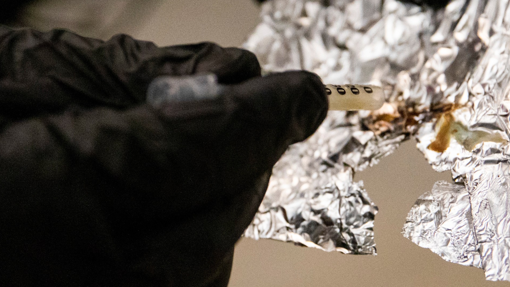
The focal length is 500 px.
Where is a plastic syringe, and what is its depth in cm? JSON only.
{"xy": [214, 90], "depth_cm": 17.7}
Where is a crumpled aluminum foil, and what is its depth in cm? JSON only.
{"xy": [453, 110], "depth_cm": 23.0}
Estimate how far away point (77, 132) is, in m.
0.156
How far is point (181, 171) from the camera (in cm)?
16.2
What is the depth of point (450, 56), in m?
0.235
